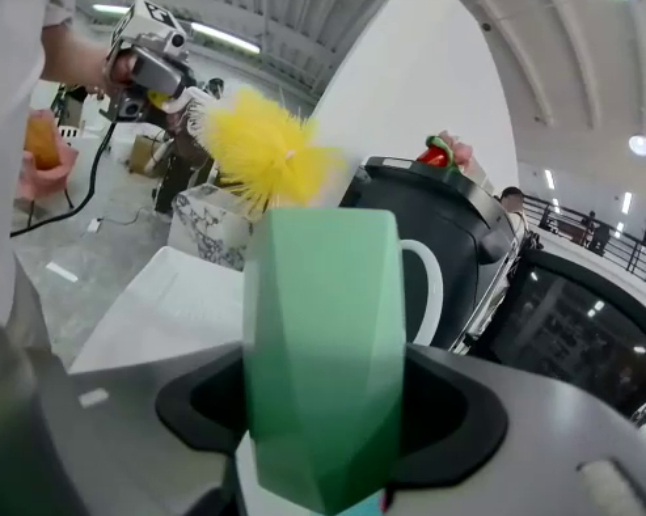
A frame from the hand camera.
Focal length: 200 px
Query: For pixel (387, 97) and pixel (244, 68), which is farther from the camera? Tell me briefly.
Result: Of pixel (387, 97) and pixel (244, 68), the more distant from the viewpoint is pixel (244, 68).
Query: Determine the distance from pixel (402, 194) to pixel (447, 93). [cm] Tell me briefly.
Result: The segment joining pixel (402, 194) and pixel (447, 93) has a length of 172.2 centimeters.
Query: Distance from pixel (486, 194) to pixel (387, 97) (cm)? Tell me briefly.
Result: The distance separating pixel (387, 97) and pixel (486, 194) is roughly 53.9 centimeters.
